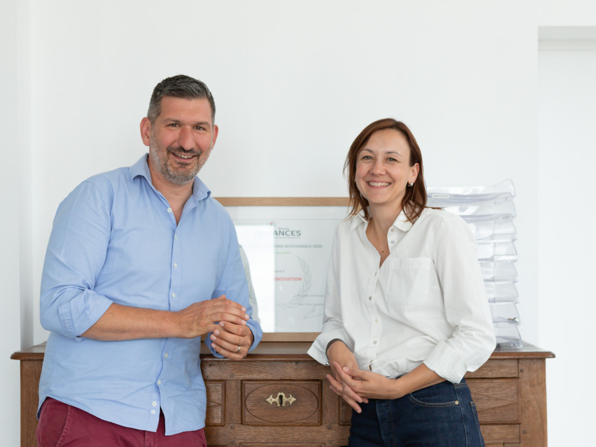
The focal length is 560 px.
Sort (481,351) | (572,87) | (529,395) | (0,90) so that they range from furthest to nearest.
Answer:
(572,87), (0,90), (529,395), (481,351)

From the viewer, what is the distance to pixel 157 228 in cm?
173

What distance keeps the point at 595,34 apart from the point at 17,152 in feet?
8.46

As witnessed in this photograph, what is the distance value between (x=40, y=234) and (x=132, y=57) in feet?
2.80

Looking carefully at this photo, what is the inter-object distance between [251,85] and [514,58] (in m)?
1.14

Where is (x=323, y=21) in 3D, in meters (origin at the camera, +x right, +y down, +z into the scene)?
(0.11, -0.88, 2.43)

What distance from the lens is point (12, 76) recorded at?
2.26 metres

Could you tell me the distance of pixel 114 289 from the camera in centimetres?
165

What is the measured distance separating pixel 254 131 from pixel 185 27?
1.77ft

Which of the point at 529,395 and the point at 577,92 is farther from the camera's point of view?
the point at 577,92

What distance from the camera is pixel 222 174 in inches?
94.7

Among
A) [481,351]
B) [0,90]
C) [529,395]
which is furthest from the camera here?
[0,90]

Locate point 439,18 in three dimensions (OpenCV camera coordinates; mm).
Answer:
(612, -884, 2435)

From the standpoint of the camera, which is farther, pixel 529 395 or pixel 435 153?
pixel 435 153

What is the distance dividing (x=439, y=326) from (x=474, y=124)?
1127mm

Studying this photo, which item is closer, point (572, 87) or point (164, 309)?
point (164, 309)

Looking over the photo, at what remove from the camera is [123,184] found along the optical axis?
172cm

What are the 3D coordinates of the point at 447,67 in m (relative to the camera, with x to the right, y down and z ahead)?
(0.65, -0.67, 2.43)

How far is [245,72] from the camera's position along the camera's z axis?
2414 mm

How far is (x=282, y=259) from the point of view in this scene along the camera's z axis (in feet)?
7.84

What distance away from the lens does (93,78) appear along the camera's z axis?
2.39m

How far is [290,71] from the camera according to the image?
242cm

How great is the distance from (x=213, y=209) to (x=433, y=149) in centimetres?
106
